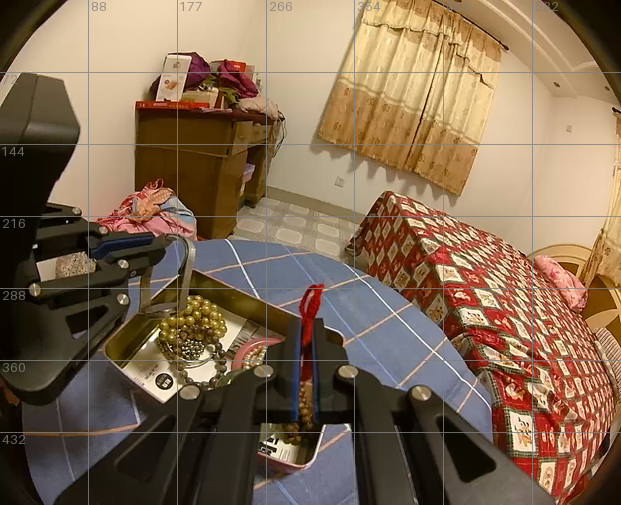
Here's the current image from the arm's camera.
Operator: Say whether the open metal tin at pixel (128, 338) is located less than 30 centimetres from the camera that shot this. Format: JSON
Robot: {"result": true}
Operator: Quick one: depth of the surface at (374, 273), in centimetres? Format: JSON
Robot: {"result_cm": 117}
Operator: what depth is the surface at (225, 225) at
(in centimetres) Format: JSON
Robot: {"result_cm": 138}
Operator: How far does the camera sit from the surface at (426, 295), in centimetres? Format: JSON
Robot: {"result_cm": 64}
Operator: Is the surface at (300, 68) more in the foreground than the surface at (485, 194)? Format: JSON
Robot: {"result": true}
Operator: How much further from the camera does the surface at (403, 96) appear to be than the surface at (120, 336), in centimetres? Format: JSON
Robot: {"result_cm": 141}
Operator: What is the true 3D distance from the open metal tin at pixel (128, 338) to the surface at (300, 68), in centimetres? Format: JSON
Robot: {"result_cm": 232}
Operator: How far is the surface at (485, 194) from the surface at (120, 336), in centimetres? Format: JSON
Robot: {"result_cm": 294}
